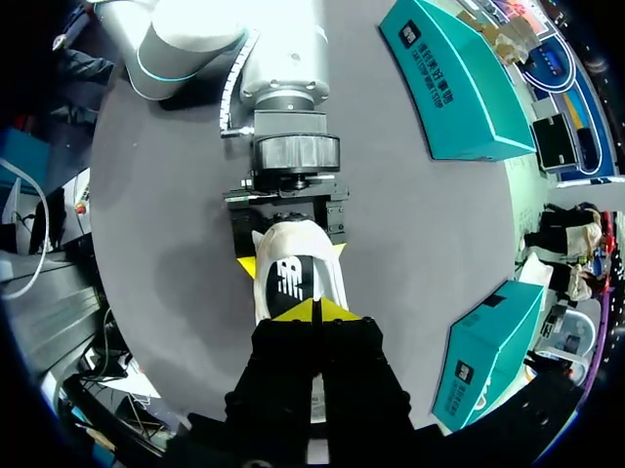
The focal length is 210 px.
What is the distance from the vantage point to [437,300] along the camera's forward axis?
1.076 feet

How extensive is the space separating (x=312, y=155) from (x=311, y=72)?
0.310 ft

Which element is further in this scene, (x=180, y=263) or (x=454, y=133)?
(x=454, y=133)

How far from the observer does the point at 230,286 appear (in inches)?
9.72

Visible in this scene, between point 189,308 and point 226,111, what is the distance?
0.830 ft

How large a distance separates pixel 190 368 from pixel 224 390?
0.07 metres

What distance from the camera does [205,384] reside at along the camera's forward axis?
0.23 meters

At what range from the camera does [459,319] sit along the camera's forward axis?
0.35 m

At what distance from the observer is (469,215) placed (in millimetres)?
349

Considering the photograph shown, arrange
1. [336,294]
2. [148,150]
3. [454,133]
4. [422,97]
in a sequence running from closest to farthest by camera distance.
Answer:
1. [336,294]
2. [148,150]
3. [454,133]
4. [422,97]

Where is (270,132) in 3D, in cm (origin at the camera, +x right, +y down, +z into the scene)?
(-4.0, -8.0, 16.4)

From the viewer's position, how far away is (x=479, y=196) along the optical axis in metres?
0.36

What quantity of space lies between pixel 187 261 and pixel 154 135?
0.20 metres

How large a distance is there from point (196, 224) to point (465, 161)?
0.51 meters

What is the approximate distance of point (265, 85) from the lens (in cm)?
15.1

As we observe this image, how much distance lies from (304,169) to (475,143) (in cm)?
26.8

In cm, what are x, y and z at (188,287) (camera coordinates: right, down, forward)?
(-17.3, 8.5, 23.2)

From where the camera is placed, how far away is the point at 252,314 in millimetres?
253

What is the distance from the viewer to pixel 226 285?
245 millimetres

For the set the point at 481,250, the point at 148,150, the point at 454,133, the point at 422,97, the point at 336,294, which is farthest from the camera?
the point at 481,250

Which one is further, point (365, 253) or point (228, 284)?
point (365, 253)

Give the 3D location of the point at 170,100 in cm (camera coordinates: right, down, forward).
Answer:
(-22.9, -19.3, 21.9)

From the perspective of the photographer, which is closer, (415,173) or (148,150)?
(148,150)
